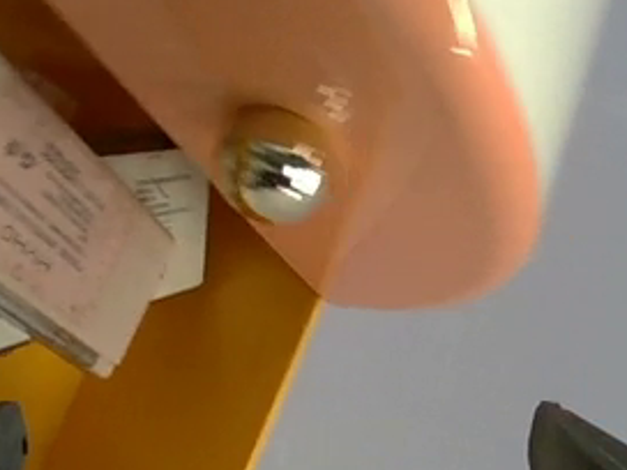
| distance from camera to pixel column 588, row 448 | 4.7 inches. |
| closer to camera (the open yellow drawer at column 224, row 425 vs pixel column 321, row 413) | The open yellow drawer at column 224, row 425. |
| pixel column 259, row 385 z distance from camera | 10.6 inches. |
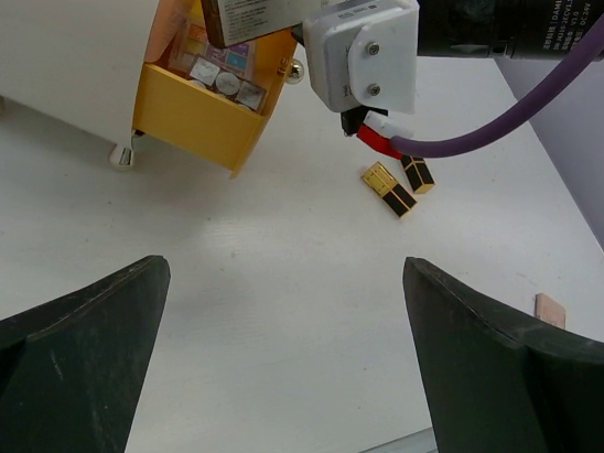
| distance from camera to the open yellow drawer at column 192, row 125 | 12.4 inches. |
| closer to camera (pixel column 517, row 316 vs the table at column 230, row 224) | Pixel column 517, row 316. |
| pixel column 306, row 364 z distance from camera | 16.4 inches. |
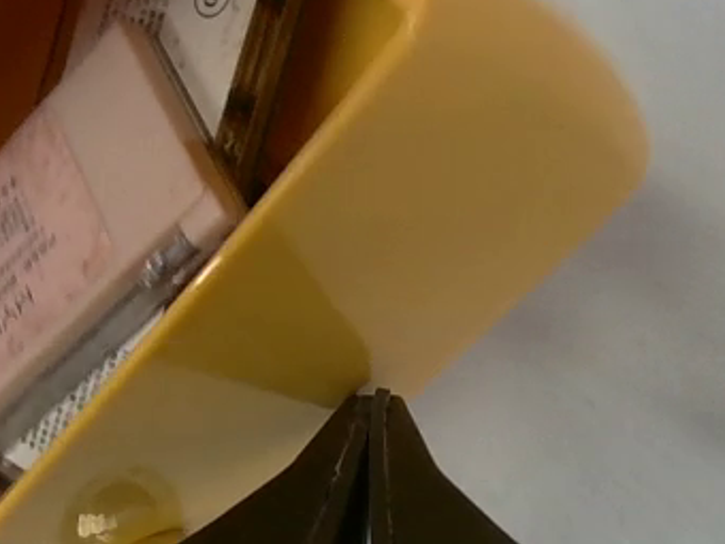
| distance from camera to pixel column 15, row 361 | 7.3 inches. |
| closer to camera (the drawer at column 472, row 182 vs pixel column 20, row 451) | The drawer at column 472, row 182. |
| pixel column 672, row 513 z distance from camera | 9.0 inches. |
